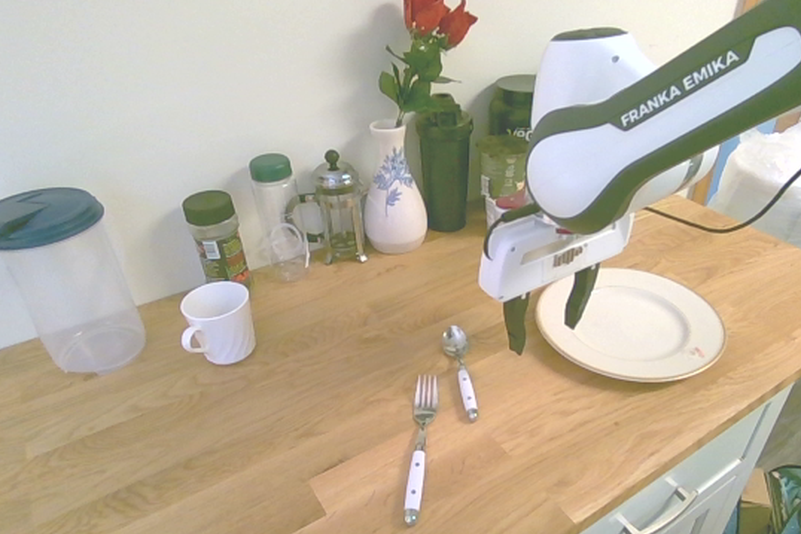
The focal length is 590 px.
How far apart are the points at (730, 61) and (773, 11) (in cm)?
3.1
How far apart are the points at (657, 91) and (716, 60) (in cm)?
3.9
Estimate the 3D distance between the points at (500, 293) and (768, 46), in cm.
33.2
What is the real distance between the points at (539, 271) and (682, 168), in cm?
19.5
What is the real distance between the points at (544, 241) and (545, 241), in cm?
0.2
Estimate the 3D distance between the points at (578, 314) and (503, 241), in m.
0.191
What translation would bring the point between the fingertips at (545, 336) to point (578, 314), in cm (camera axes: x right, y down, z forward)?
3.9, -2.8, -0.5
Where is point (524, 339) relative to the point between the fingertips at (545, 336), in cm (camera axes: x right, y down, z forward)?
-3.1, 0.2, -4.0
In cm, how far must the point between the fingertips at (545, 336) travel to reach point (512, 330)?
6.1
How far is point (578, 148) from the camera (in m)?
0.421
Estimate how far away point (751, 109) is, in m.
0.341
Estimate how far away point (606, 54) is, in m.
0.491
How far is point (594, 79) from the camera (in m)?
0.502
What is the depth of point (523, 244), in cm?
58.7
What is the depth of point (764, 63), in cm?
32.9
